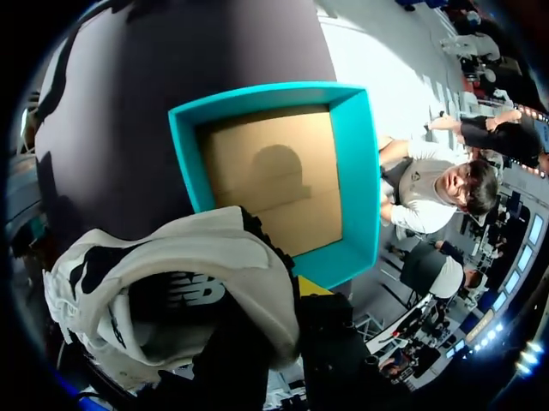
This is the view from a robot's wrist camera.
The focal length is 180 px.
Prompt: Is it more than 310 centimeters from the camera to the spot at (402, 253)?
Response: no

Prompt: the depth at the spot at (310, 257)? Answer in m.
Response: 0.442 meters

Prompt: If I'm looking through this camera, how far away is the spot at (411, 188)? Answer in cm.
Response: 76.2 centimeters

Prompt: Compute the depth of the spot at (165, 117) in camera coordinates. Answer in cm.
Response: 26.2 centimeters

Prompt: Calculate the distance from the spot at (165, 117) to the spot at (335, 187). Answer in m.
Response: 0.413 meters

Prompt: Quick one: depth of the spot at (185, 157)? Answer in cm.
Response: 19.7 centimeters

